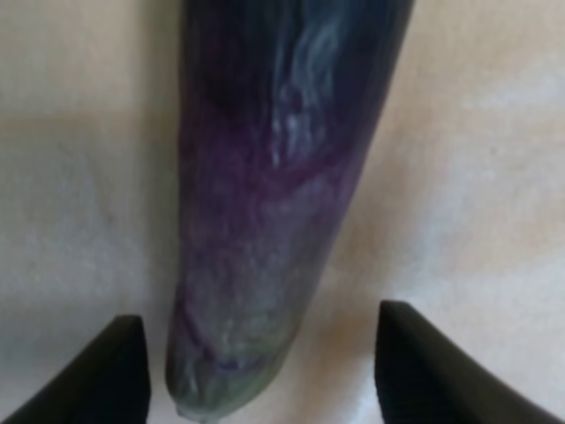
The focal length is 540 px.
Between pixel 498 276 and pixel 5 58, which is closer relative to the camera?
pixel 5 58

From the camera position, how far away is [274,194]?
9.4 centimetres

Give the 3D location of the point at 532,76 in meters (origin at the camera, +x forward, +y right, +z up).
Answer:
(0.125, 0.056, 0.033)

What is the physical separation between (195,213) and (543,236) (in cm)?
8.6

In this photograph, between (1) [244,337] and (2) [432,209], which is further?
(2) [432,209]

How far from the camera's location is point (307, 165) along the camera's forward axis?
0.093 m

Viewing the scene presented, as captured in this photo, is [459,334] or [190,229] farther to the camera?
[459,334]

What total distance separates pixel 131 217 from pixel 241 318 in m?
0.037

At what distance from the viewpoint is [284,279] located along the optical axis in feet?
0.339

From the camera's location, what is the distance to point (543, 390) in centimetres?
14.3

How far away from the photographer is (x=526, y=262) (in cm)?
13.5

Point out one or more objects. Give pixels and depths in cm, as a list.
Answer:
- eggplant [266,203]: 9.5 cm

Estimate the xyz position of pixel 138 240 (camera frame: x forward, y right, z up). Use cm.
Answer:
(12.4, -3.4, -0.4)

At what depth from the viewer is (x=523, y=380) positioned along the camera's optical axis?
0.465 feet

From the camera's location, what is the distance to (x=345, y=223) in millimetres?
128

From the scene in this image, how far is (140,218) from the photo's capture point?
0.123 metres
